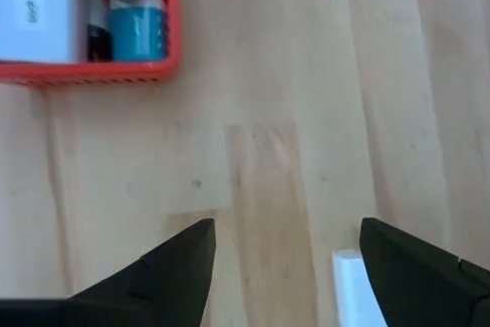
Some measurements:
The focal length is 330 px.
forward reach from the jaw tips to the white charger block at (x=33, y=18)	1.8 inches
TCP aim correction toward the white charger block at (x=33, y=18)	4.0 inches left, 2.7 inches up
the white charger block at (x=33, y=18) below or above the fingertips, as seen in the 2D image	above
